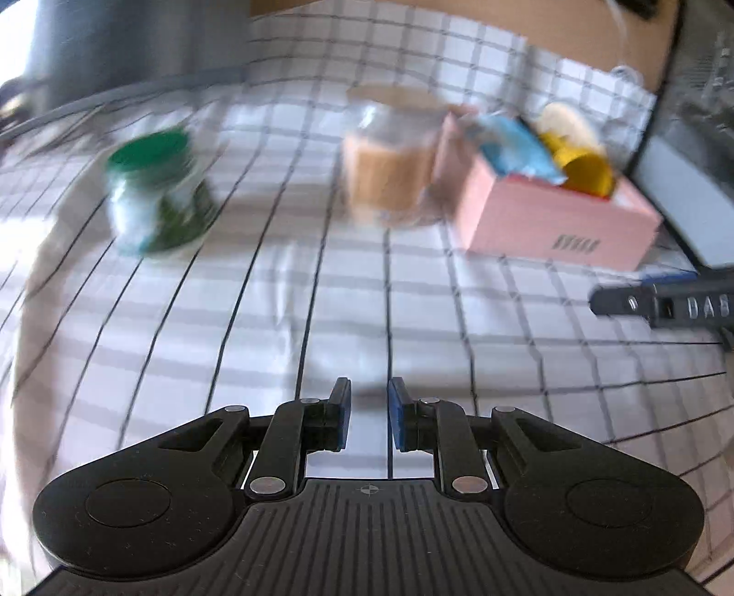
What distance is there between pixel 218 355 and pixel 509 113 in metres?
0.438

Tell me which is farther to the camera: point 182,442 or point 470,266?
point 470,266

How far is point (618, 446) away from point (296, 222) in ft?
0.924

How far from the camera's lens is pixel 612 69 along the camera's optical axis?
306 mm

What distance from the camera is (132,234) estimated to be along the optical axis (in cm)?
18.3

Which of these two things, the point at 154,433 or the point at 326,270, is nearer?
the point at 154,433

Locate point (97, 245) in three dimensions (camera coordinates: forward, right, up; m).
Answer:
(0.227, -0.235, 0.049)

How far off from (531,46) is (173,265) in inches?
19.36

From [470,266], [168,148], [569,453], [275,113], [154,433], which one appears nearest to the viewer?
[569,453]

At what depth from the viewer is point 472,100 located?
0.365m

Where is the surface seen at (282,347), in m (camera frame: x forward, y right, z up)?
(0.188, -0.048, -0.026)

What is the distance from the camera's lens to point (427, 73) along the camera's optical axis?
0.355 m

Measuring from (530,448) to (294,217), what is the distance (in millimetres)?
244

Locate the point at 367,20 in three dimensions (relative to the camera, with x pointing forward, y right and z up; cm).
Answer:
(32.4, -0.1, 35.3)

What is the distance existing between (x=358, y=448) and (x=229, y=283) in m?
0.135

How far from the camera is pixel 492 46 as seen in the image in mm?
322

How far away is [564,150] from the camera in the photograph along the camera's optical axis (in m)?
0.248

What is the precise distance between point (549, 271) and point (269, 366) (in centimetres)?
22.4

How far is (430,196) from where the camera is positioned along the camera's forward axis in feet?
0.975

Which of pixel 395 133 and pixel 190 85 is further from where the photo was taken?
pixel 190 85

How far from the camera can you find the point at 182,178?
189mm

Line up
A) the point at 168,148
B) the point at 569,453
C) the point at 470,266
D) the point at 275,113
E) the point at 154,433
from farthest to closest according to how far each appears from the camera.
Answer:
1. the point at 275,113
2. the point at 470,266
3. the point at 168,148
4. the point at 154,433
5. the point at 569,453

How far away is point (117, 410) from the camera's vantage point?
0.148 m
